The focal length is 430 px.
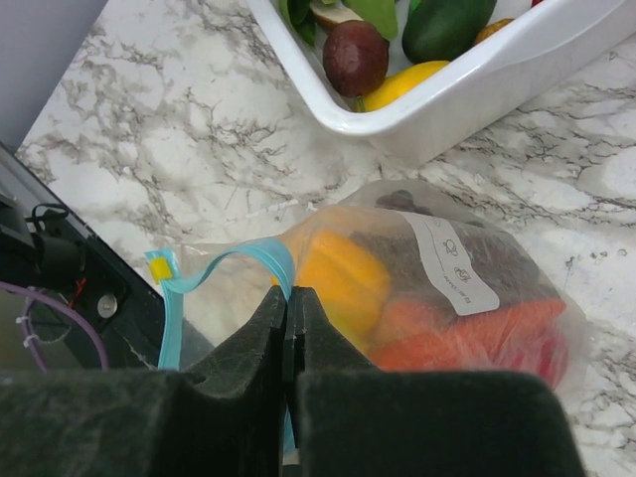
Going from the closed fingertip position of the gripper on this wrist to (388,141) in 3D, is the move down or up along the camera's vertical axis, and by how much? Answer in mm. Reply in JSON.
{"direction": "up", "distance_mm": 90}

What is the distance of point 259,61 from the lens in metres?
0.50

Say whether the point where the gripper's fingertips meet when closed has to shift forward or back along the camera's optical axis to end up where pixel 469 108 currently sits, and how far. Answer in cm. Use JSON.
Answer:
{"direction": "forward", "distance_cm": 16.7}

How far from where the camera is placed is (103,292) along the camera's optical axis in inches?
20.09

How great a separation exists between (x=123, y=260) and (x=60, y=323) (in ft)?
0.39

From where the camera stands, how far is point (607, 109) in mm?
350

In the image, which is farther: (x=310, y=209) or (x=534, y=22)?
(x=310, y=209)

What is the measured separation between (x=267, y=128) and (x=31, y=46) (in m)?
0.44

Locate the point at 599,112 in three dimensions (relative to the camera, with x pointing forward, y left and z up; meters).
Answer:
(0.352, -0.230, 0.103)

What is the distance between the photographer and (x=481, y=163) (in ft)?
1.25

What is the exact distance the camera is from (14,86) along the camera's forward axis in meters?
0.64

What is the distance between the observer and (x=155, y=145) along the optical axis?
53.6 cm

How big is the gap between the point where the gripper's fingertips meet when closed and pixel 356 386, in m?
0.12

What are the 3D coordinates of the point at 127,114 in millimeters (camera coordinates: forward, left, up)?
(569, 254, 165)

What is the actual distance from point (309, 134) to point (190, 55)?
22.0 cm

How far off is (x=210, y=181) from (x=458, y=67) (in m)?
0.32

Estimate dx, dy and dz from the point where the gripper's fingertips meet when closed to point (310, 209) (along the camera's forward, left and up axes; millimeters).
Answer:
(286, -1, 49)

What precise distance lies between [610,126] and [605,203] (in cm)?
6.4

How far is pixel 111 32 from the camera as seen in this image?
619 millimetres

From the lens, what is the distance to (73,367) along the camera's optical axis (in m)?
0.51

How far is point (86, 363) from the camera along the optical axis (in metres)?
0.50

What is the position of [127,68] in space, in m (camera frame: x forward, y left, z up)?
(0.589, 0.263, 0.235)

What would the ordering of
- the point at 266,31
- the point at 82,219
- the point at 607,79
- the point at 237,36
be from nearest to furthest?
the point at 266,31 → the point at 607,79 → the point at 237,36 → the point at 82,219

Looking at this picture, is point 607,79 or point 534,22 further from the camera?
point 607,79

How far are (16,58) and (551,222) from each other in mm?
737

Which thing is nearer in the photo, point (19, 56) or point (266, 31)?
point (266, 31)

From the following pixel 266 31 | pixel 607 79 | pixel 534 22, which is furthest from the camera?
pixel 607 79
